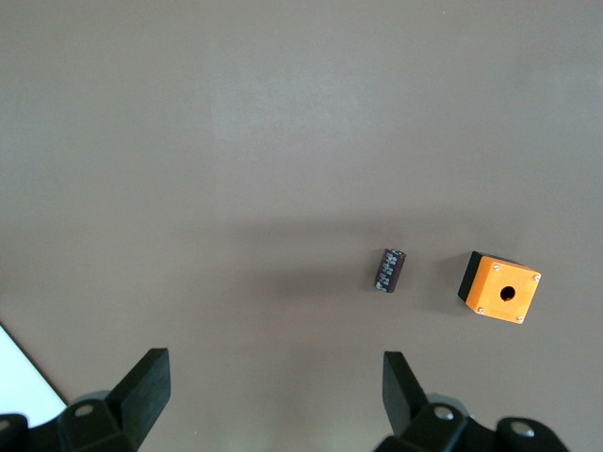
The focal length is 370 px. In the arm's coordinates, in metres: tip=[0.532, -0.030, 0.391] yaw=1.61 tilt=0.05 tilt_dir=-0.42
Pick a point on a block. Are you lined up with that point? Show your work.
Block: at (499, 286)
Where the gripper would land: (300, 224)
Gap right in the picture ≈ 0.278 m
Gap up in the picture ≈ -0.082 m
Picture right, in the arm's axes = (cos(yaw), sin(yaw)) = (cos(1.61), sin(1.61)) = (-0.039, 0.999)
Picture up, in the arm's axes = (-sin(yaw), cos(yaw)) = (-0.999, -0.039)
Move = gap right × picture right + gap up × picture up = 0.278 × (-0.039, 0.999) + (-0.082) × (-0.999, -0.039) = (0.071, 0.281) m
Target = tip + move = (0.532, -0.030) + (0.071, 0.281) = (0.603, 0.251) m
Distance to move = √(0.071² + 0.281²) = 0.290 m
Lined up (within 0.02 m)? 0.290 ≥ 0.02, so no
